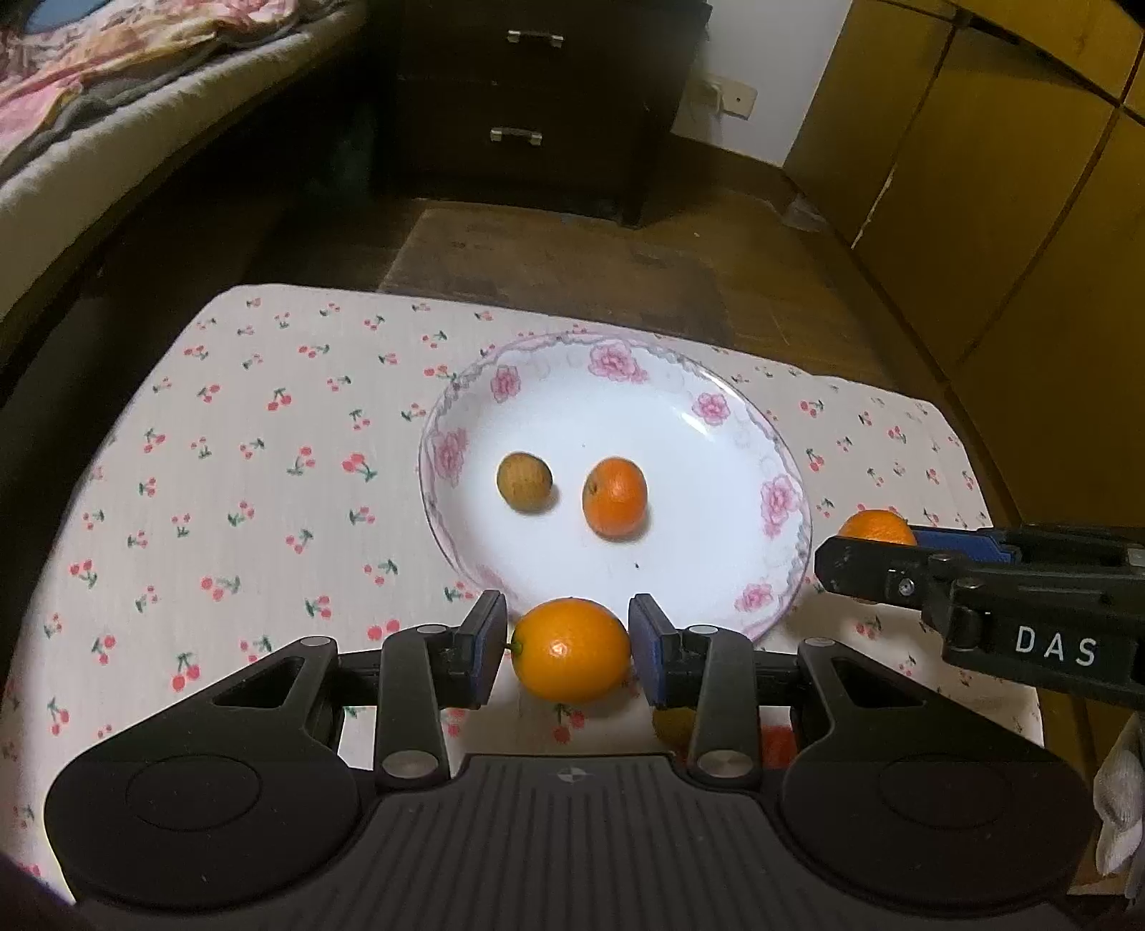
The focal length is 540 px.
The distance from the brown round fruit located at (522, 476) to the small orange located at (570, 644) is 10.9 cm.
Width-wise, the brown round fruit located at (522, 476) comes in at 2.6 cm.
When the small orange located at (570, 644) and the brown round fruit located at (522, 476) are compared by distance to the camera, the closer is the small orange.
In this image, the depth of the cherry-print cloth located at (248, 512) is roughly 22.3 cm.
